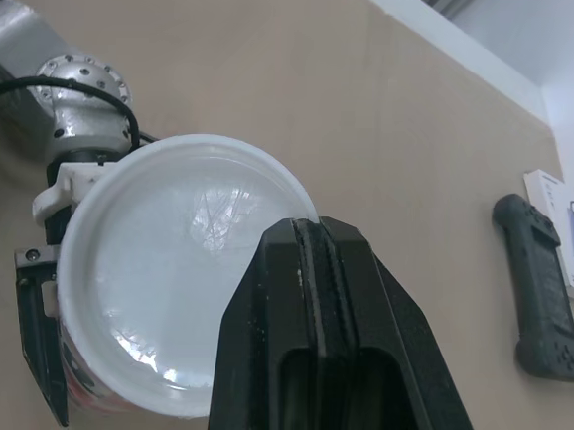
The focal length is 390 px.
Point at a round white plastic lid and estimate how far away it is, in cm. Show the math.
Position in the image: (161, 240)
Endpoints: (103, 381), (237, 141)
Apparent size = sqrt((237 - 103)**2 + (381 - 141)**2) = 275 px
Actual size ~ 6.8 cm
Depth = focal length * actual size / apparent size = 390 * 6.8 / 275 = 9.6 cm
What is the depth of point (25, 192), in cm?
24.9
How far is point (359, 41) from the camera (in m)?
0.509
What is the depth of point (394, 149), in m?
0.442
